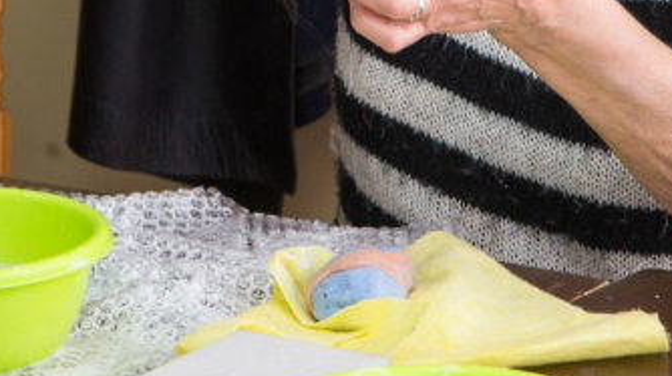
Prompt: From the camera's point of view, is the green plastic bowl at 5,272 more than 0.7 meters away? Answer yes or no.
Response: yes

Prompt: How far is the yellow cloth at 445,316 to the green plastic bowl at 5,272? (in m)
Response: 0.22

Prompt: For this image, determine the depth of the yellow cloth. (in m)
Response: 1.39

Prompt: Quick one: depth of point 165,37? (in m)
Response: 2.57

